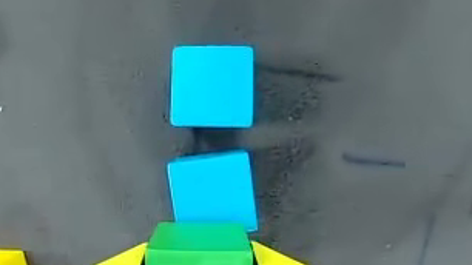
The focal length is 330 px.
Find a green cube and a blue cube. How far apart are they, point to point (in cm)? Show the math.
Green cube: pixel (198, 262), depth ≈ 8.4 cm
Blue cube: pixel (212, 82), depth ≈ 11.7 cm
Gap across the image ≈ 5.4 cm
Depth gap = 11.7 − 8.4 = 3.3 cm
Distance = √(gap across the image² + depth gap²) = √(5.4² + 3.3²) = 6.3 cm
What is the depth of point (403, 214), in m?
0.141
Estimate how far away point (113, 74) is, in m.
0.149
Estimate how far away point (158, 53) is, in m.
0.148
